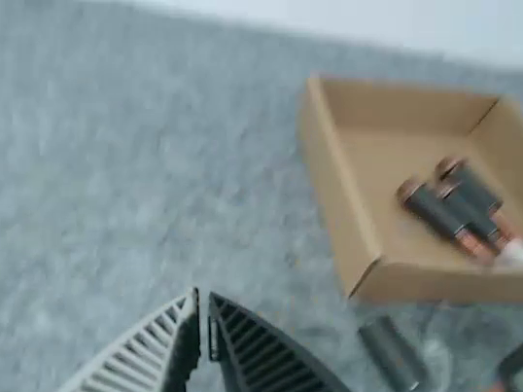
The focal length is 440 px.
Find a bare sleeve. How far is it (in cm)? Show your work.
Location: (393, 355)
Edges: (377, 368), (411, 345)
Size in the image = √((411 − 377)² + (368 − 345)²) = 41 px
Real size ≈ 1.9 cm
Depth = focal length × real size / size in the image = 440 × 1.9 / 41 = 20.4 cm
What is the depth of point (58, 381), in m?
0.174
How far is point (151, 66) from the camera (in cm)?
29.3
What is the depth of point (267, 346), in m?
0.101
